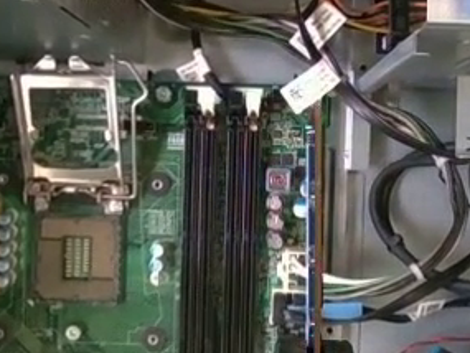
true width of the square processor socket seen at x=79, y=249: 1.6 in.
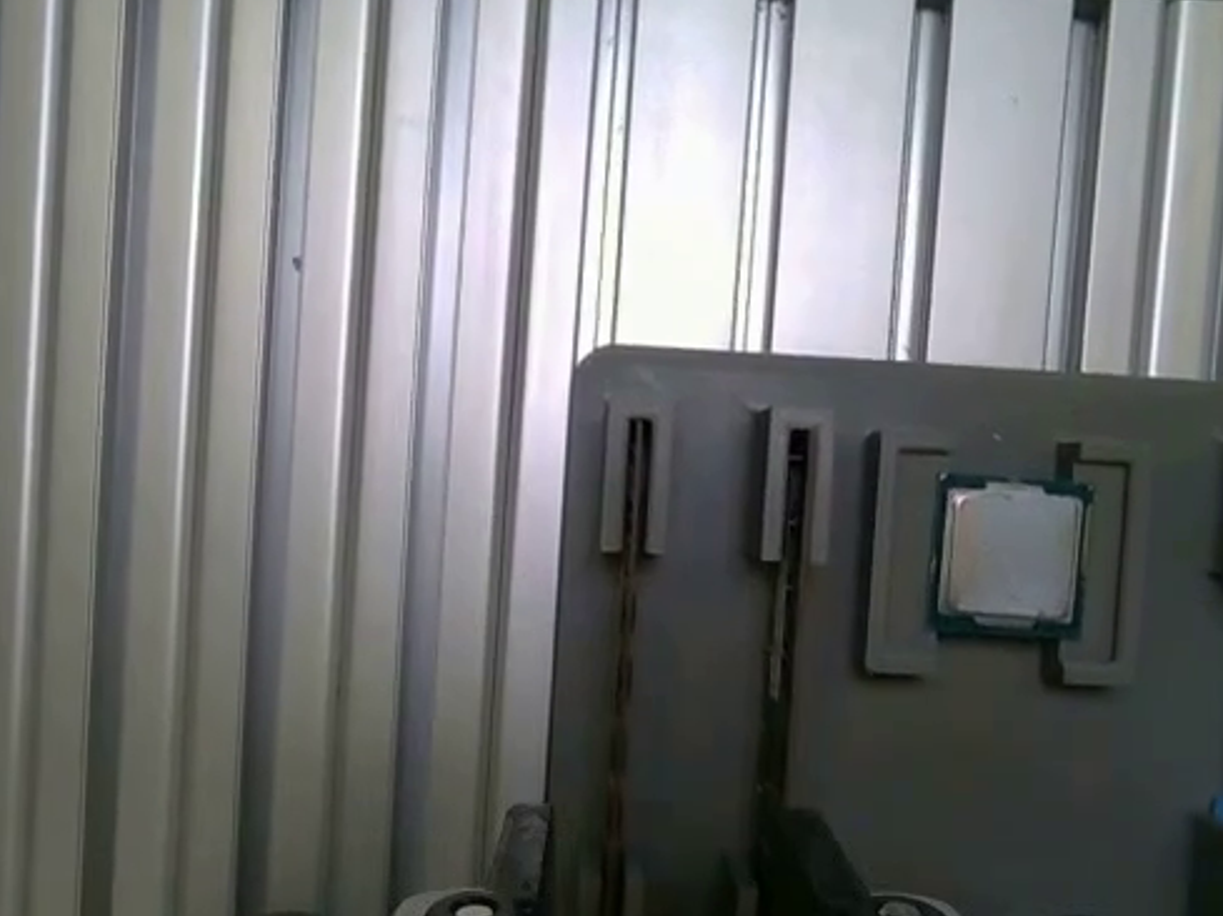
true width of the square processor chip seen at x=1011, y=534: 1.4 in.
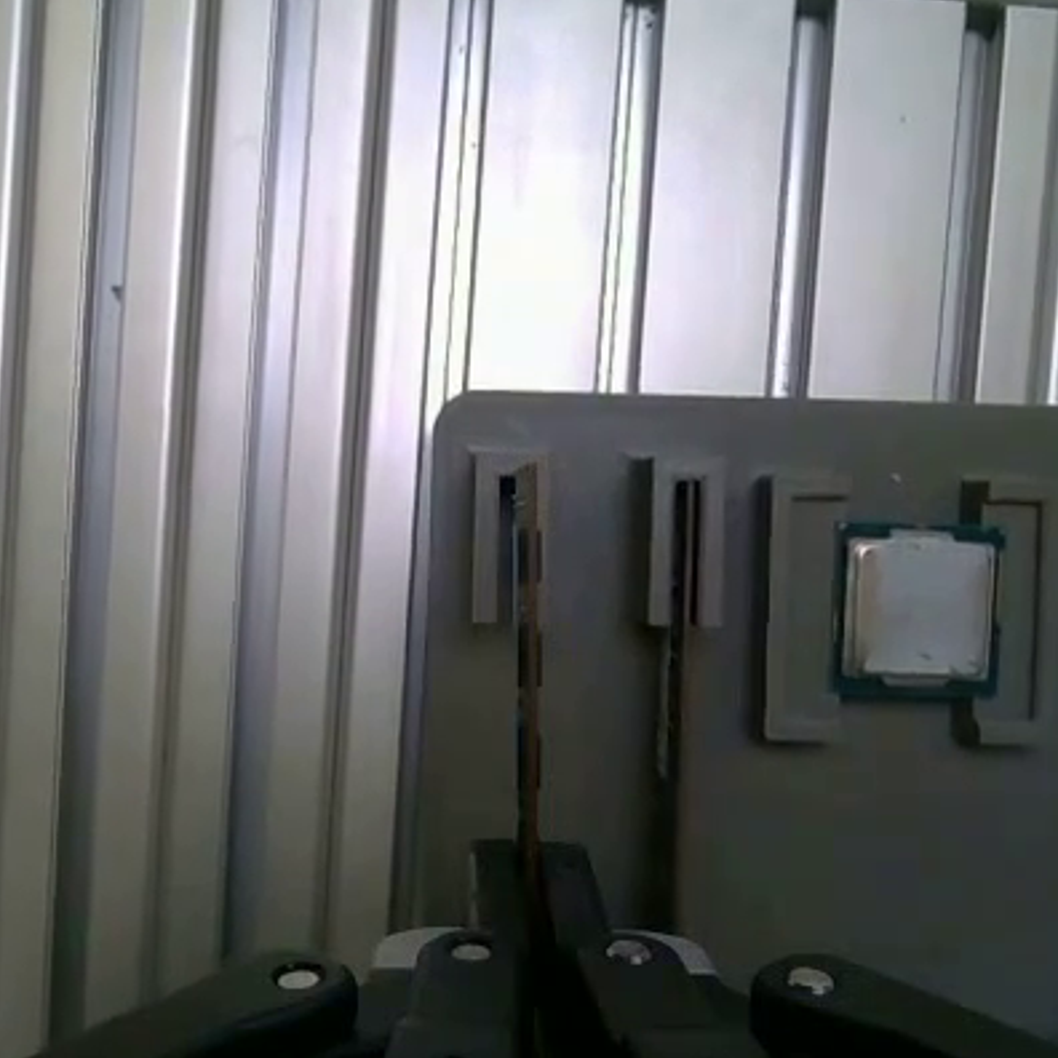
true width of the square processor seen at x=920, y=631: 1.3 in.
